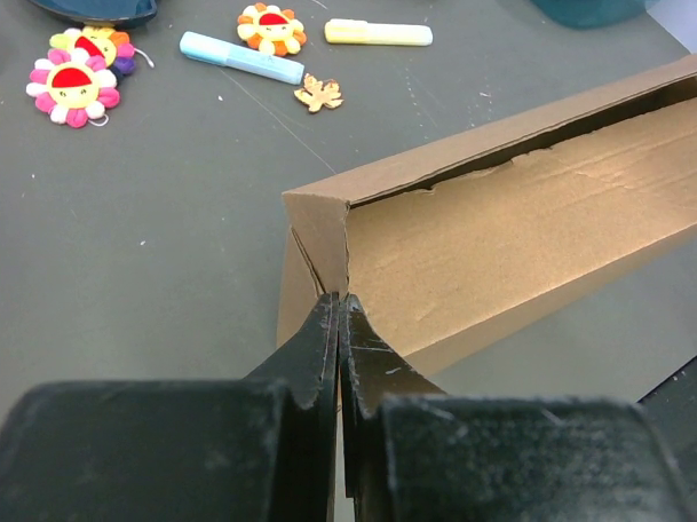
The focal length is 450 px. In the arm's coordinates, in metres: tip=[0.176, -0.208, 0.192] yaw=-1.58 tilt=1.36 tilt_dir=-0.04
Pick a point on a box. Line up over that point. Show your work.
Box: pixel (469, 235)
Going straight down, the gripper lands at: (339, 305)
Offset right in the image: about 0.053 m
Offset up in the image: about 0.034 m
Image right, in the arm's axes = (cos(yaw), sin(yaw)) = (cos(-1.58), sin(-1.58)) = (-0.009, -1.000)
Image up, in the arm's axes = (-sin(yaw), cos(yaw)) = (1.000, -0.009)
Move = offset right * image right + offset up * image up = 0.053 * (-0.009, -1.000) + 0.034 * (1.000, -0.009) = (0.034, -0.053) m
Target = tip + move = (0.176, -0.208) + (0.034, -0.053) = (0.210, -0.261) m
Length of the move = sqrt(0.034^2 + (-0.053)^2) = 0.063 m
Lined up before moving (within 0.02 m)? 0.063 >= 0.02, so no
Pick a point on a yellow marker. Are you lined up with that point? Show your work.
Yellow marker: pixel (342, 30)
Going straight down, the gripper lands at: (339, 305)
Offset right in the image: about 0.027 m
Offset up in the image: about 0.363 m
Image right, in the arm's axes = (cos(yaw), sin(yaw)) = (cos(-1.58), sin(-1.58)) = (-0.009, -1.000)
Image up, in the arm's axes = (-sin(yaw), cos(yaw)) = (1.000, -0.009)
Move = offset right * image right + offset up * image up = 0.027 * (-0.009, -1.000) + 0.363 * (1.000, -0.009) = (0.363, -0.030) m
Target = tip + move = (0.176, -0.208) + (0.363, -0.030) = (0.539, -0.238) m
Length of the move = sqrt(0.363^2 + (-0.030)^2) = 0.364 m
Lined up (within 0.02 m)? 0.364 >= 0.02, so no
